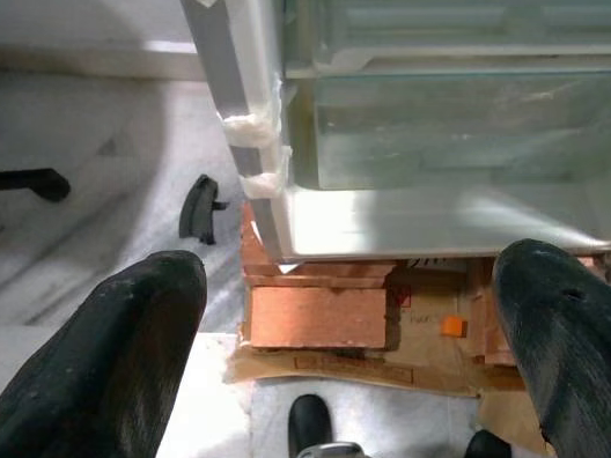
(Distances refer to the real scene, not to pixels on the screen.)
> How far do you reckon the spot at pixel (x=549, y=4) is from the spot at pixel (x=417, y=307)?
19.1 in
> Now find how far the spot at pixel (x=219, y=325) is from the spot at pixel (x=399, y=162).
15.7 in
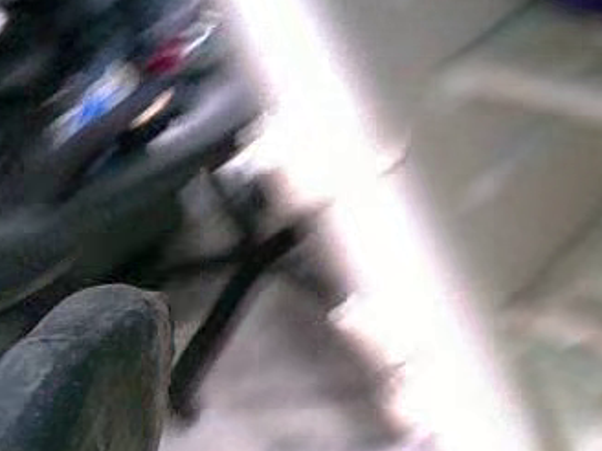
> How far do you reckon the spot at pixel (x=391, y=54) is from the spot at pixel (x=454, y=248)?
4.8 in
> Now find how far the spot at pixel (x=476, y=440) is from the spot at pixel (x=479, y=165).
8.0 in
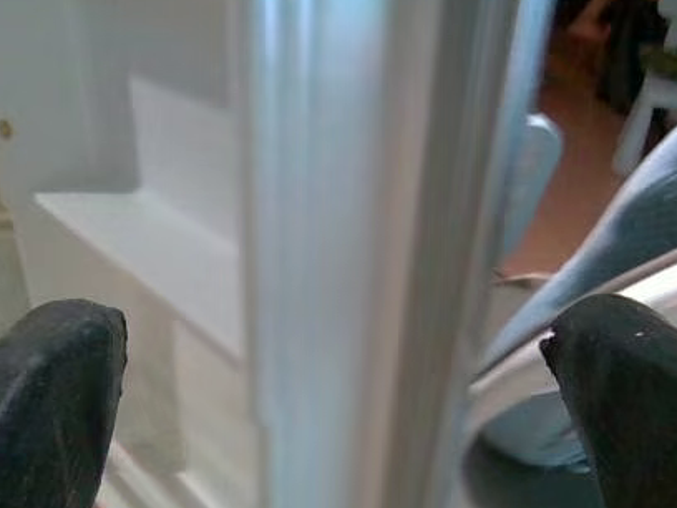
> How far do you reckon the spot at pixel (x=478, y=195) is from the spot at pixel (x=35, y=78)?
14.5 in
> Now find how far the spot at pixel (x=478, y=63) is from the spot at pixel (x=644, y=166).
5.4 in
